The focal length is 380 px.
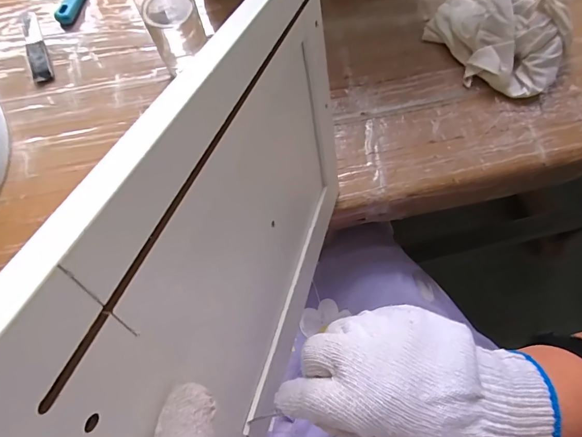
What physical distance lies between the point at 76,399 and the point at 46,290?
0.033 meters

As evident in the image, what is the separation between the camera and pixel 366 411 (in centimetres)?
17.2

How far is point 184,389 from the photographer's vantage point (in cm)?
14.2

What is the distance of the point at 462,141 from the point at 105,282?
41.6 cm

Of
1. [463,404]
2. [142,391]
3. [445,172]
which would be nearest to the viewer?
[142,391]

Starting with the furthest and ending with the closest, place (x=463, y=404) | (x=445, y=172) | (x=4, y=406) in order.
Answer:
(x=445, y=172)
(x=463, y=404)
(x=4, y=406)

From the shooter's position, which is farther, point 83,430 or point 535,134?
point 535,134

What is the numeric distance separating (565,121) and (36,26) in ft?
2.149

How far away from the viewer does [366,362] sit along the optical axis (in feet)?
0.600

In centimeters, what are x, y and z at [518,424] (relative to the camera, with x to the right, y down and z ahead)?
(11.0, 9.9, 17.3)

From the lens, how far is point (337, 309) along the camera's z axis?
1.516 feet

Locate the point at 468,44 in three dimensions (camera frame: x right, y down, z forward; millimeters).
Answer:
(214, -208, 445)

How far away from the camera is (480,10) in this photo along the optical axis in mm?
443

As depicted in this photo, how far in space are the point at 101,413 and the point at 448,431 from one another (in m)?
0.142

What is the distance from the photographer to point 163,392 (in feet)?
0.452

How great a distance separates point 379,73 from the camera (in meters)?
0.463

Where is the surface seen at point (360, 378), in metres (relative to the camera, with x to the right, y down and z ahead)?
(0.034, 0.077, 0.179)

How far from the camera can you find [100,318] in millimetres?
109

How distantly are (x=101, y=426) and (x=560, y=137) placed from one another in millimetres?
512

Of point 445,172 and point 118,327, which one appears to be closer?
point 118,327

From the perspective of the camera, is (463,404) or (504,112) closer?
(463,404)

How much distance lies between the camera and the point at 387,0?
1.665ft

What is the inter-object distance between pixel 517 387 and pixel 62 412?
0.642 feet
